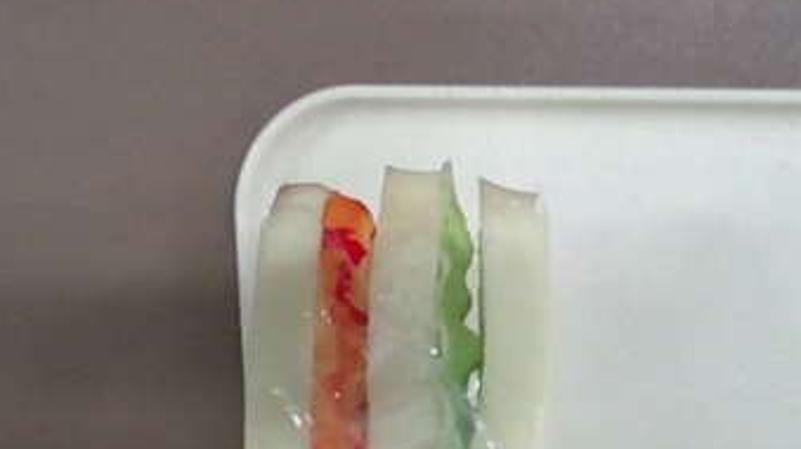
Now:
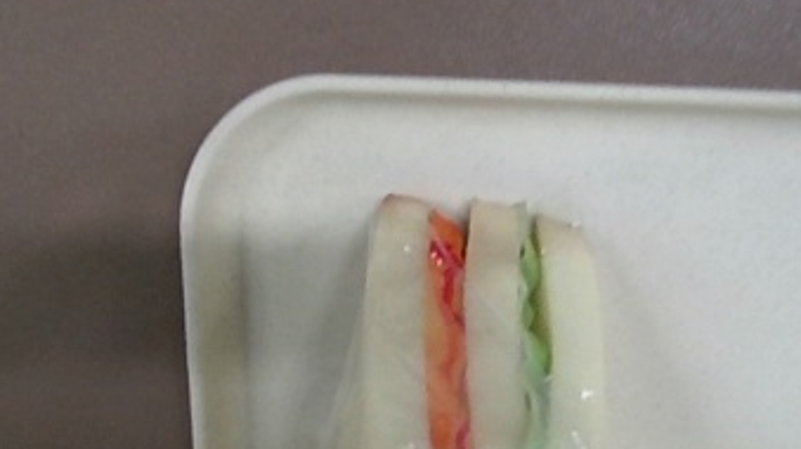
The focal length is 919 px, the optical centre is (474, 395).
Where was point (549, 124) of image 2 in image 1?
[534, 121]
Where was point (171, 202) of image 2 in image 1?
[225, 193]
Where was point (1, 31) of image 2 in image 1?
[87, 57]
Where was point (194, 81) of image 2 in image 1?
[244, 94]
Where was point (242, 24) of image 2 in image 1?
[282, 47]
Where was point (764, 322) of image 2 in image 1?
[719, 282]
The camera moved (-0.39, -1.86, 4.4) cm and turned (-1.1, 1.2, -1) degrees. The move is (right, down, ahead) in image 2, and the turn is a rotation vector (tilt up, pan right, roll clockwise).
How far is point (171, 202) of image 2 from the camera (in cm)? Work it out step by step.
Same point in image 1: (225, 193)
Lens distortion: small
Without the rotation = (225, 193) rotated by (1.1, -1.2, 1) degrees = (207, 169)
Parallax in x = 207 - 171 = 36 px
Pixels from centre = 207 - 474 = -267 px
Depth = (focal length · move right - pixels from centre · move ahead) / parallax = (919 · (-0.39) - (-267) · 4.4) / 36 = (-358.41 - (-1174.8)) / 36 = 816.39 / 36 = 22.7 cm
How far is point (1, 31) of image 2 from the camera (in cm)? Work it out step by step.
Same point in image 1: (87, 57)
Lens distortion: small
Without the rotation = (87, 57) rotated by (1.1, -1.2, 1) degrees = (67, 27)
Parallax in x = 67 - 1 = 66 px
Pixels from centre = 67 - 474 = -407 px
Depth = (focal length · move right - pixels from centre · move ahead) / parallax = (919 · (-0.39) - (-407) · 4.4) / 66 = (-358.41 - (-1790.8)) / 66 = 1432.39 / 66 = 21.7 cm
